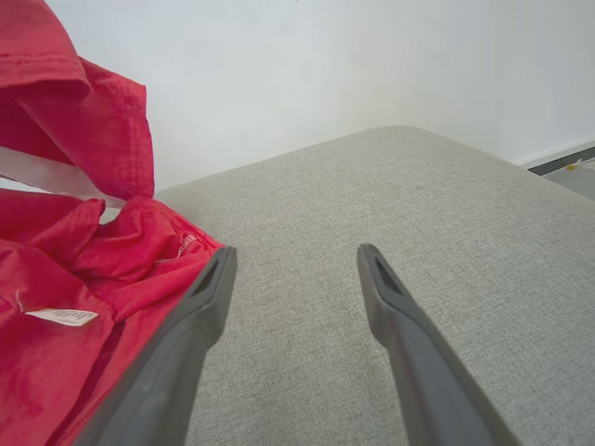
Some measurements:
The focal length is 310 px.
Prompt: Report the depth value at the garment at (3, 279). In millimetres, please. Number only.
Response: 172

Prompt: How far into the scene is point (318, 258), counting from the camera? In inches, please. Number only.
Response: 9.4

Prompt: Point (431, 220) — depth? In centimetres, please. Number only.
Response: 25.4

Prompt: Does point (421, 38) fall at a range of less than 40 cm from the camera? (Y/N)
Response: N

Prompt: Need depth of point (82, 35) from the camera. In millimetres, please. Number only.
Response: 481

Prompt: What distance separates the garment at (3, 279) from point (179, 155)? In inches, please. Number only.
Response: 17.7

